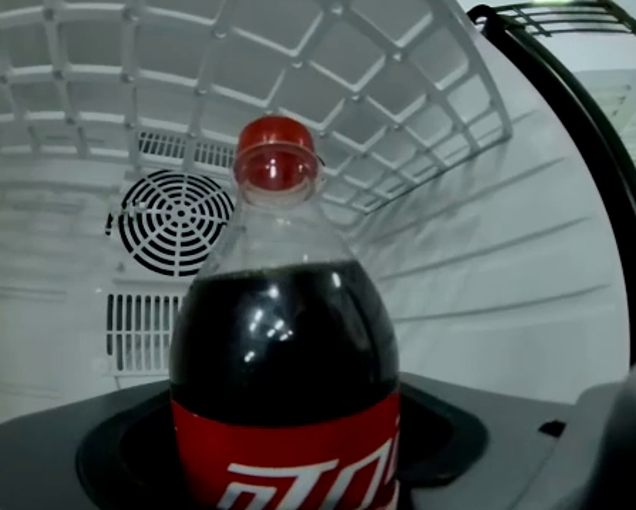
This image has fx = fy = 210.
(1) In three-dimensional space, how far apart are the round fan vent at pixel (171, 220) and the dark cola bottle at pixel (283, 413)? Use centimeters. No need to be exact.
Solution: I'd say 13 centimeters.
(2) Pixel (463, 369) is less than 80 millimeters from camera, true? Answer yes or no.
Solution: no
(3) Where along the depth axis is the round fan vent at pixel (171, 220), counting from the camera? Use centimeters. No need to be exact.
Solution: Roughly 12 centimeters from the viewpoint.
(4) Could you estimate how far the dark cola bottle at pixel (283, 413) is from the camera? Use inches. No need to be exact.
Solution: I'd estimate 2 inches.
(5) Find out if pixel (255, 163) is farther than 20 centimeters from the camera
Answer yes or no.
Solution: no
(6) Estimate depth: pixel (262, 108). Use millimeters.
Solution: Roughly 99 millimeters from the viewpoint.
